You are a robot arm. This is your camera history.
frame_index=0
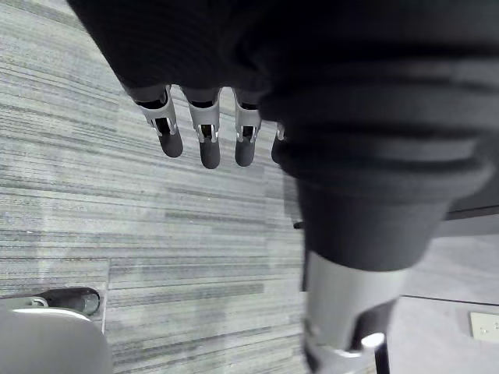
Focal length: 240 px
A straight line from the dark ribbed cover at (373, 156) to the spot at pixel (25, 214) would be 0.677 m long.
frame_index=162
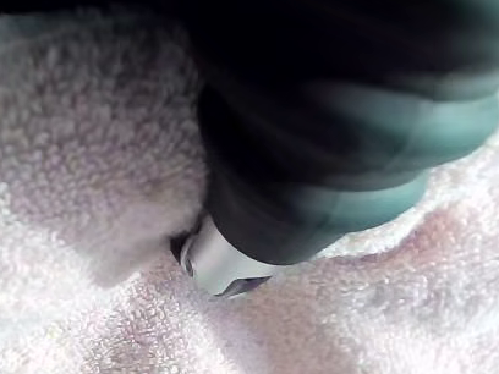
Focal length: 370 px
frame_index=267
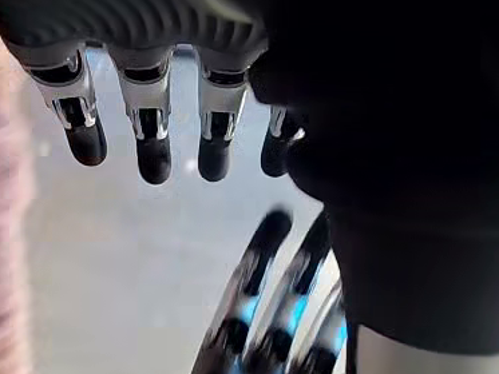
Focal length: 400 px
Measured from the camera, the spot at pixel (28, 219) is 0.178 m away.
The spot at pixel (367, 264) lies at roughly 0.070 m from the camera.
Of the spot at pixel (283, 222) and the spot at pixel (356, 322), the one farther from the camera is the spot at pixel (283, 222).
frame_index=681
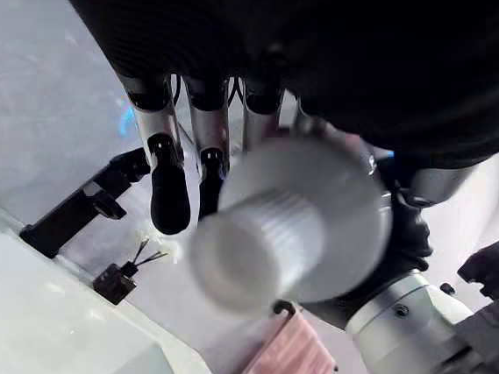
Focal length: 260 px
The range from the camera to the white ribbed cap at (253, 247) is 0.079 m.
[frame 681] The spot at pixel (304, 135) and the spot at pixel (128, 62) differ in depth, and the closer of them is the spot at pixel (128, 62).
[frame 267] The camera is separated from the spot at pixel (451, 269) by 0.064 m.
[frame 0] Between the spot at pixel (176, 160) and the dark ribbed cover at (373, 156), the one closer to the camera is the dark ribbed cover at (373, 156).
